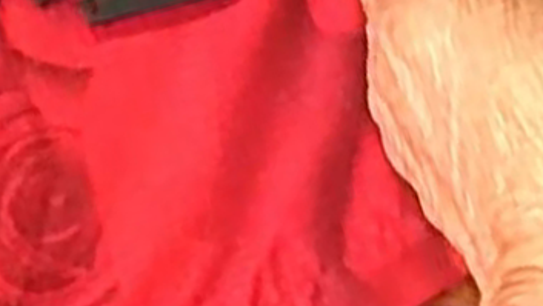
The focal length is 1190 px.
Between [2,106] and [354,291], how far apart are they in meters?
0.108

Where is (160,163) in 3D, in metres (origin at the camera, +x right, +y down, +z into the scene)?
(-0.031, 0.003, 0.327)

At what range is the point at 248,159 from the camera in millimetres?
330

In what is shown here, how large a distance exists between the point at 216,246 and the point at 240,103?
42 mm

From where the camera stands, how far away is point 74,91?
13.01 inches

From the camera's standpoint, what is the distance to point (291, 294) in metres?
0.316

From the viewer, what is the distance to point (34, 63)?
1.086 feet

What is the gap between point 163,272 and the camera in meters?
0.315

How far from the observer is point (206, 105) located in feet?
1.094

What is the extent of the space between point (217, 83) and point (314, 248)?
0.178ft

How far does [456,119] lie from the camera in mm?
209

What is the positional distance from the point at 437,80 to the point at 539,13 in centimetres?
2.1

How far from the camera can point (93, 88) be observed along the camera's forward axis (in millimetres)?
332

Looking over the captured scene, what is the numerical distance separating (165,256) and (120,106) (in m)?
0.045

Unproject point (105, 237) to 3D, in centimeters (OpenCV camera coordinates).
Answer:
(-4.4, 2.3, 31.7)

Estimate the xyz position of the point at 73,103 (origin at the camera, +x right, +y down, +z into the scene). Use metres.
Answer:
(-0.055, -0.014, 0.330)

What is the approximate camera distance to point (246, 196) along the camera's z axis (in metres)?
0.326
